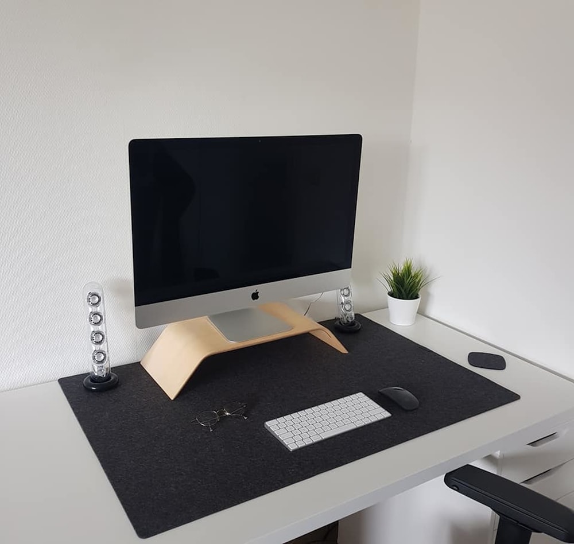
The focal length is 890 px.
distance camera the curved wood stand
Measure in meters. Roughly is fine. 2.2m, roughly.
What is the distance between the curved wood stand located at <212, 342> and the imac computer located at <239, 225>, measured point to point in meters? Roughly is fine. About 0.3m, straight-line.
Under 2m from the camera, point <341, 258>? Nope.
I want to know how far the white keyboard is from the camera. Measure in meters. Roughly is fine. The white keyboard sits about 2.0m away.
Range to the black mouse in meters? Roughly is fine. Around 2.1m.
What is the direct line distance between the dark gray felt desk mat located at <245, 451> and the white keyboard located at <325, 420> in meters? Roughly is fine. Around 0.2m.
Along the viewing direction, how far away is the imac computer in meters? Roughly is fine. Approximately 2.2m.
